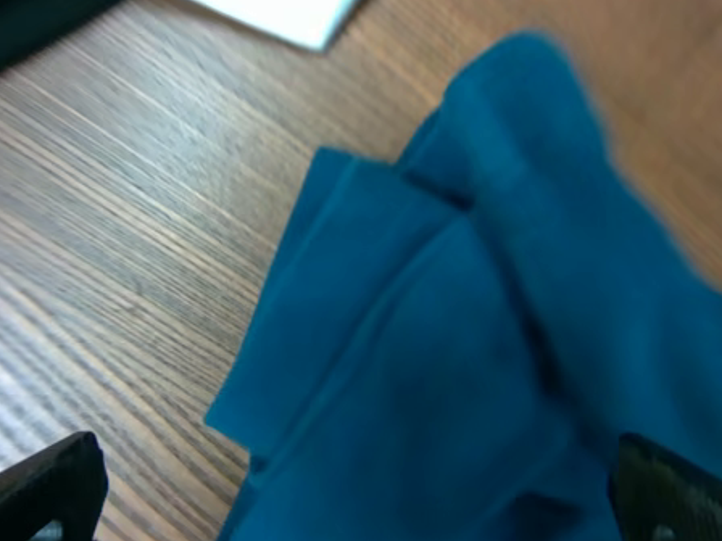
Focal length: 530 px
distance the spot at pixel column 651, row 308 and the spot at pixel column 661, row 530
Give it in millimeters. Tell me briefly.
Close to 114 mm.

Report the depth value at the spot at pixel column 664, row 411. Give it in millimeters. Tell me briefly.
Looks like 178 mm.

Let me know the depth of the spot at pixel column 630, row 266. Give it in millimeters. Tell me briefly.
Maybe 176 mm.

